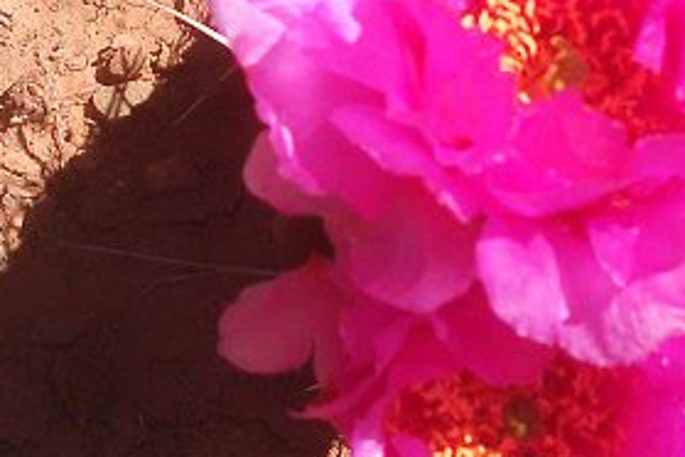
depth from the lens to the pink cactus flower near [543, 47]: 0.221 meters.
